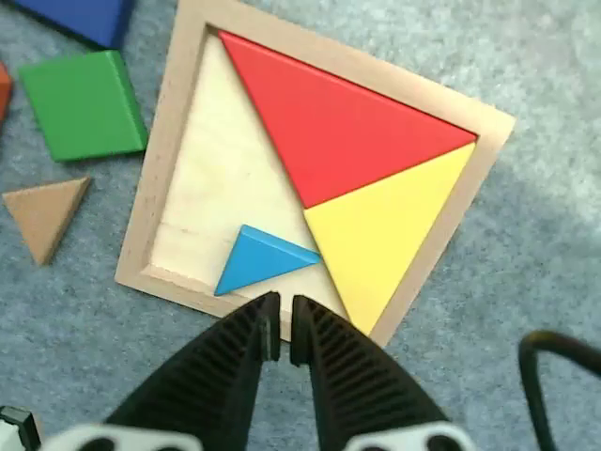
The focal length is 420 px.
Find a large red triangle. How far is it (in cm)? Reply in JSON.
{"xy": [339, 132], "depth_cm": 15.3}
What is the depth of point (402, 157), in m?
0.16
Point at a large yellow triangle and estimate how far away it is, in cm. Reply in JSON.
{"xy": [385, 235], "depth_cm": 16.8}
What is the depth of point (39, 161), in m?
0.17
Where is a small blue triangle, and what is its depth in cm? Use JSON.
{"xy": [257, 262], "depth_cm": 17.3}
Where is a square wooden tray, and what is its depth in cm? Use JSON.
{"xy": [159, 149], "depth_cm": 15.6}
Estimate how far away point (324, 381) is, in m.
0.09
